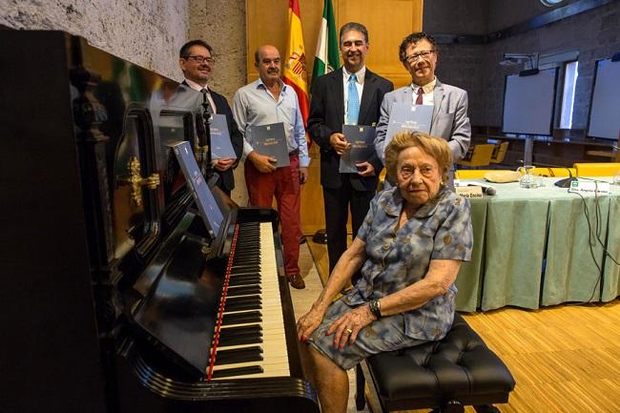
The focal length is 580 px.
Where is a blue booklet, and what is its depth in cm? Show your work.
Location: (199, 189)
Opposite edges: (179, 142), (217, 235)
Apparent size = sqrt((217 - 179)**2 + (235 - 142)**2) = 100 px
Actual size ~ 29.6 cm
Depth = focal length * actual size / apparent size = 580 * 29.6 / 100 = 171.7 cm
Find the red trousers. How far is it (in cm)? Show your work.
Location: (284, 201)
Opposite edges: (250, 161), (299, 273)
Apparent size = sqrt((299 - 250)**2 + (273 - 161)**2) = 122 px
Actual size ~ 79.9 cm
Depth = focal length * actual size / apparent size = 580 * 79.9 / 122 = 379.9 cm
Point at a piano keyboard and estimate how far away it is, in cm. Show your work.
Location: (252, 312)
Opposite edges: (250, 377), (259, 222)
Apparent size = sqrt((259 - 250)**2 + (377 - 222)**2) = 155 px
Actual size ~ 40.7 cm
Depth = focal length * actual size / apparent size = 580 * 40.7 / 155 = 152.3 cm
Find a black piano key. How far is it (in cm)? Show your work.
Location: (237, 371)
Opposite edges: (212, 376), (261, 368)
Apparent size = sqrt((261 - 212)**2 + (376 - 368)**2) = 50 px
Actual size ~ 11.2 cm
Depth = focal length * actual size / apparent size = 580 * 11.2 / 50 = 129.9 cm
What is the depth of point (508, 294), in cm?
338.8
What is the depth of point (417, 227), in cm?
205.7
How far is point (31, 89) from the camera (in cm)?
104.2
